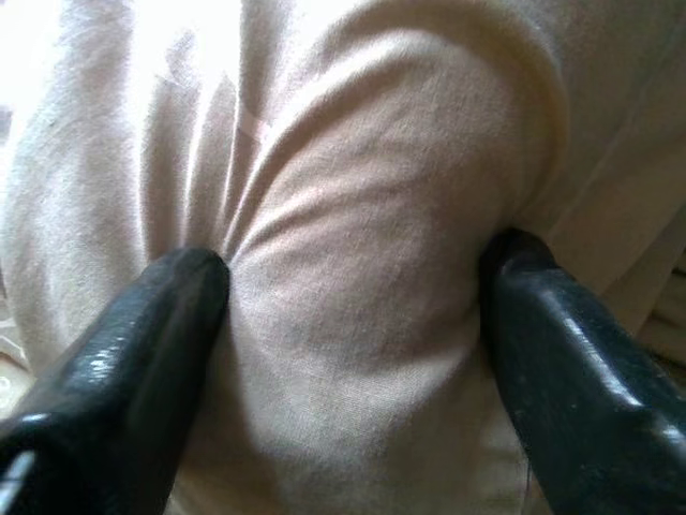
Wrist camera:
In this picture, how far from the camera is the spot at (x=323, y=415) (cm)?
I'd estimate 7.6 cm.

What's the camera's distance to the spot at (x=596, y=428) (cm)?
Close to 5.7 cm.

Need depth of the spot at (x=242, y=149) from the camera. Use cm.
Its depth is about 9.0 cm.

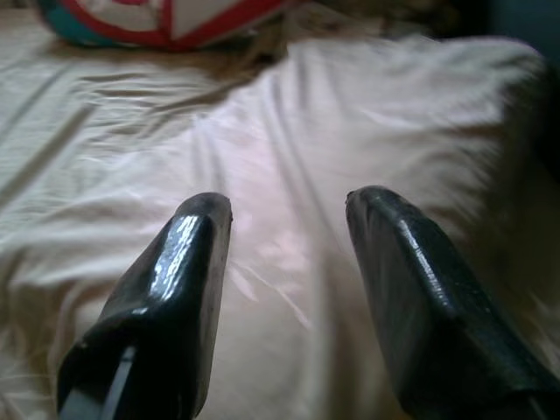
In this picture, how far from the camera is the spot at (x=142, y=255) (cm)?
I'd estimate 6.9 cm.

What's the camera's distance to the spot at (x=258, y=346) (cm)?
Close to 17.4 cm.

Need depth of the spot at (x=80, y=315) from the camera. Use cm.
Its depth is about 22.5 cm.

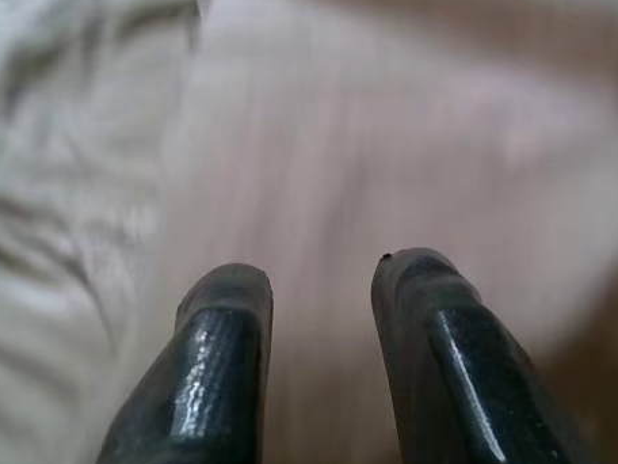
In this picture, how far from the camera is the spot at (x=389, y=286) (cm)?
I'd estimate 9.4 cm.

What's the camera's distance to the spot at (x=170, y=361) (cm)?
Close to 6.4 cm.

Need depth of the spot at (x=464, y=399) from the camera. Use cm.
Its depth is about 5.9 cm.

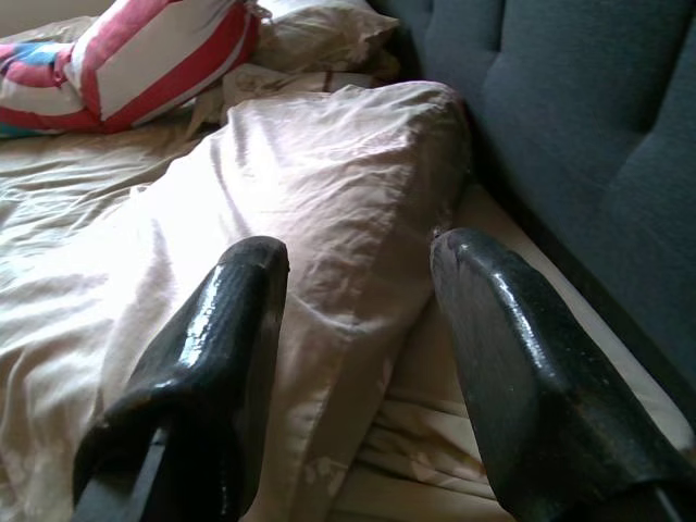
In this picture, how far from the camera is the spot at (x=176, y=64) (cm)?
I'd estimate 69.2 cm.

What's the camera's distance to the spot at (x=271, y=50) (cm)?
Close to 73.5 cm.

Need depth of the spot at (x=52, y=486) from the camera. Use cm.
Its depth is about 26.5 cm.

